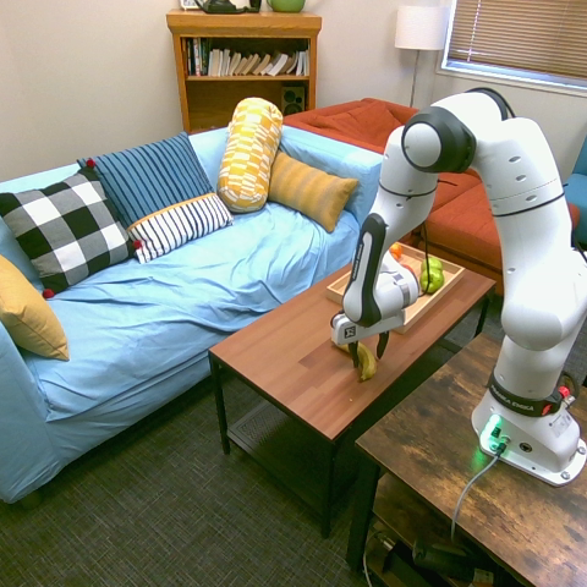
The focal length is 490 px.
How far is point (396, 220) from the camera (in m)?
0.938
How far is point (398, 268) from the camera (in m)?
1.088
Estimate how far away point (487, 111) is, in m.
0.793
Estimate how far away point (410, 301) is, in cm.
107.8
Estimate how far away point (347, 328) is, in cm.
120.3
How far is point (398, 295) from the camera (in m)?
1.045
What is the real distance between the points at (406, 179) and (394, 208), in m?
0.061
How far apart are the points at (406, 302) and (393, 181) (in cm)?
27.9
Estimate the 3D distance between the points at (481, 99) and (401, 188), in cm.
20.2
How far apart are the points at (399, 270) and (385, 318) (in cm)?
12.2
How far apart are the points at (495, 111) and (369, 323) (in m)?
0.468
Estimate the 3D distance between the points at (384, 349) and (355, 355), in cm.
8.8
